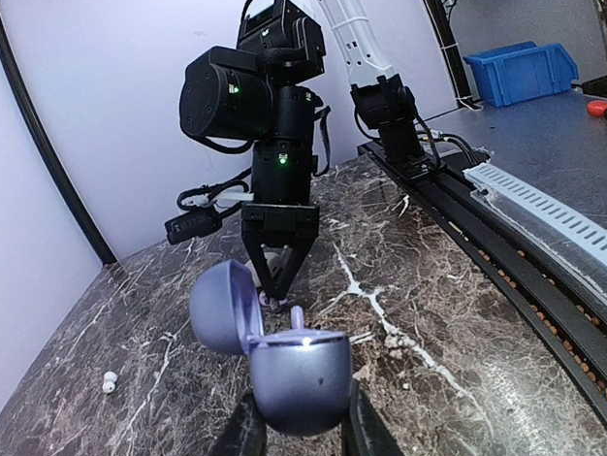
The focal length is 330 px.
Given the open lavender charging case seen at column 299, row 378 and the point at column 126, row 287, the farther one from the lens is the point at column 126, row 287.
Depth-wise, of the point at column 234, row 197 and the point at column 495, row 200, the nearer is the point at column 234, row 197.
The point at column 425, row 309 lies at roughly 25 centimetres from the camera.
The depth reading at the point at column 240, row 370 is 27 centimetres.
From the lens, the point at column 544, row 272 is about 23 centimetres away.
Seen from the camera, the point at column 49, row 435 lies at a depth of 26 centimetres.
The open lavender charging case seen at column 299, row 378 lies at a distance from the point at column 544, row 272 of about 26 centimetres.
